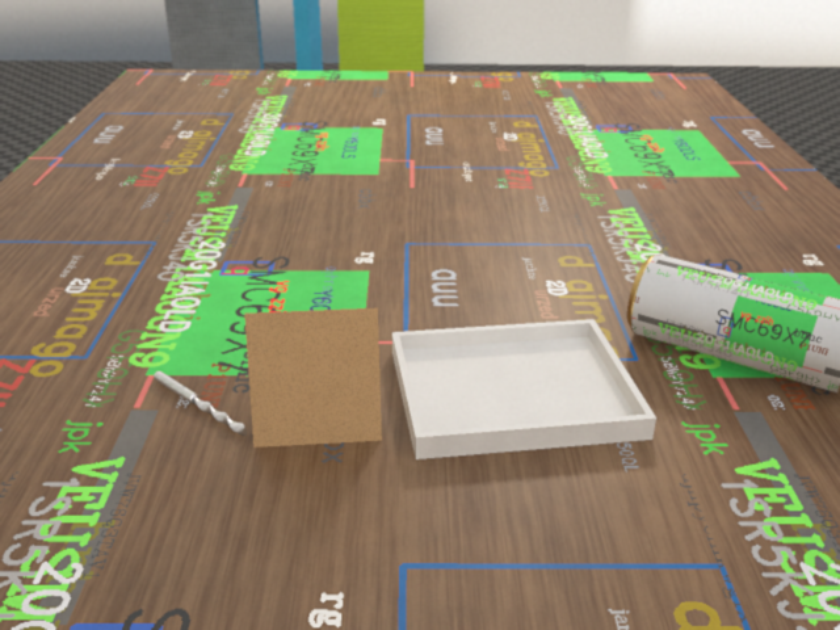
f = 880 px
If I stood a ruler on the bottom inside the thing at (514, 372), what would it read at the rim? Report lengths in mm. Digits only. 10
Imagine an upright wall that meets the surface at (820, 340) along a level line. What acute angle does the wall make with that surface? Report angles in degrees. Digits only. 29
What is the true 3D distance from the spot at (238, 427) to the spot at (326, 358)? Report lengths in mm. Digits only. 65
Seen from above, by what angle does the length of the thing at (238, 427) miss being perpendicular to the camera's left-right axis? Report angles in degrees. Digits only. 49
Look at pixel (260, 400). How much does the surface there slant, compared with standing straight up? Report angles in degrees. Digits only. 15
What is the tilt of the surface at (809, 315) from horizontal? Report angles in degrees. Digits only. 34
